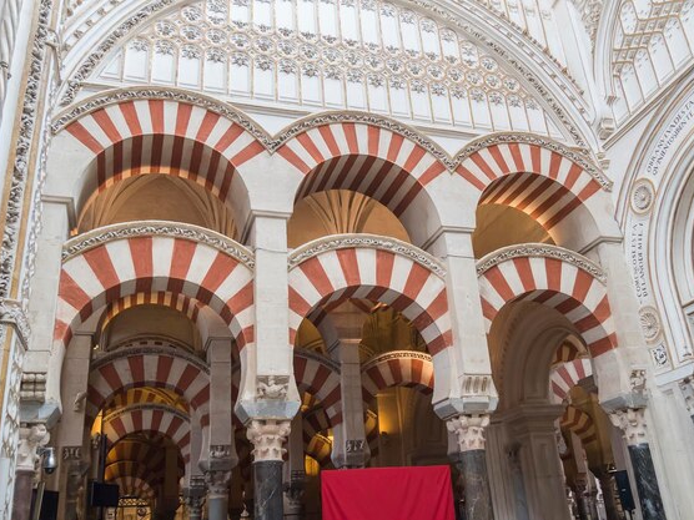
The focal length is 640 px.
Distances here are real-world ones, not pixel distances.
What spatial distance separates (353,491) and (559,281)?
3546 mm

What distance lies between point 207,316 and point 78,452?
2.25 metres

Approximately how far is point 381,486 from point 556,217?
175 inches

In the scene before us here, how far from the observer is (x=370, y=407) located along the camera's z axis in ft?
43.0

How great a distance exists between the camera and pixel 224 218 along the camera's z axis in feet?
32.3

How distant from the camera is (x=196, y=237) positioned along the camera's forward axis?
21.9 feet

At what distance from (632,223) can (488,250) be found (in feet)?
11.2

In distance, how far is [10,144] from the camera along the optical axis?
155 inches

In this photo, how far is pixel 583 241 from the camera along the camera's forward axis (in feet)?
27.6

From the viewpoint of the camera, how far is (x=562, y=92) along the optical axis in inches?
365

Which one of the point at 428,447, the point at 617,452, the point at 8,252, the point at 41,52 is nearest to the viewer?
the point at 8,252

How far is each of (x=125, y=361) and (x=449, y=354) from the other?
15.4 feet

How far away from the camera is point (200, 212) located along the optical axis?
10693 mm

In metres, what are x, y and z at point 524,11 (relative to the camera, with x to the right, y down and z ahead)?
(2.77, -3.86, 9.95)

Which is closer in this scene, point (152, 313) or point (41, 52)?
point (41, 52)

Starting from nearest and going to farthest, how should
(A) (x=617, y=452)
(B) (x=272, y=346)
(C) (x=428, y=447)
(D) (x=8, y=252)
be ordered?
(D) (x=8, y=252) < (B) (x=272, y=346) < (A) (x=617, y=452) < (C) (x=428, y=447)

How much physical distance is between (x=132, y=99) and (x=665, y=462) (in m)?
7.16

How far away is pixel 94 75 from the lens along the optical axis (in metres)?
7.17

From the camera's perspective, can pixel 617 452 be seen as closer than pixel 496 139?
No

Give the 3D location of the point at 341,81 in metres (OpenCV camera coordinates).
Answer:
(-0.07, -2.29, 8.24)

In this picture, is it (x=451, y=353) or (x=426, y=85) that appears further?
(x=426, y=85)

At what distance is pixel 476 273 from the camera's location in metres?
7.43

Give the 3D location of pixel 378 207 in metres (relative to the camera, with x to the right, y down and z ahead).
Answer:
(0.55, -0.91, 11.14)
